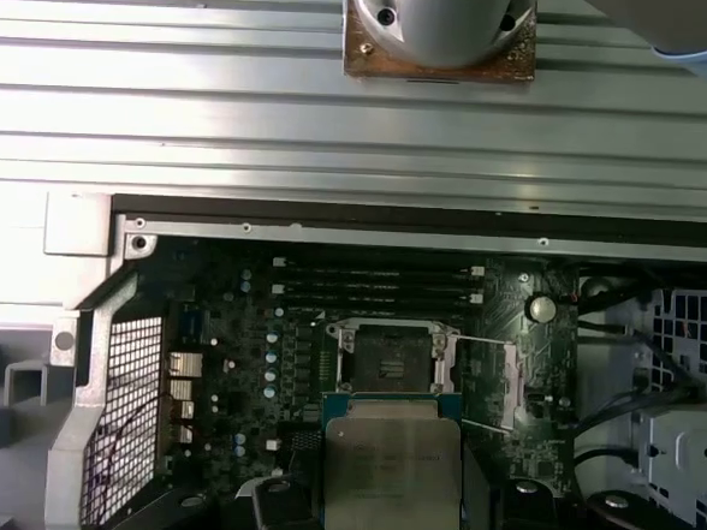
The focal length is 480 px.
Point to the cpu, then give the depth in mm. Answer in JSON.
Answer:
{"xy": [392, 468], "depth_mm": 149}

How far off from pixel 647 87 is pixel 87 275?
1.441ft

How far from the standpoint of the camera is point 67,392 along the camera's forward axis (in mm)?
366

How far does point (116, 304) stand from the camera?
23.6 cm

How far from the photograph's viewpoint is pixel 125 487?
282 mm

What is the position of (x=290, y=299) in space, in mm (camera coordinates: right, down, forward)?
(-48, 27, 366)

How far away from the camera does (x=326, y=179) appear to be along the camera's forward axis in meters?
0.40

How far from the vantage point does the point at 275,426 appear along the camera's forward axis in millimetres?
363

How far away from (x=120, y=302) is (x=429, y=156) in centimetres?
26.2

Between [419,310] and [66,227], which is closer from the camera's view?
[66,227]

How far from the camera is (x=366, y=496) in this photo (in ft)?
0.49

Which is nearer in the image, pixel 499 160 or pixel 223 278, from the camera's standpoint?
pixel 223 278

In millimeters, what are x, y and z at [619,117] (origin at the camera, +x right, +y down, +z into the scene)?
(225, -125, 394)

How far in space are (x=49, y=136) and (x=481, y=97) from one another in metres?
0.36

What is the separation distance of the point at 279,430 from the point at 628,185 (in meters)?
0.34

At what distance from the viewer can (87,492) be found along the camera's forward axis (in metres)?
0.22

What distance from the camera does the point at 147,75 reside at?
1.315ft

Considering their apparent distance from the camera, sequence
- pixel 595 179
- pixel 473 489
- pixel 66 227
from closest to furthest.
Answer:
pixel 473 489, pixel 66 227, pixel 595 179
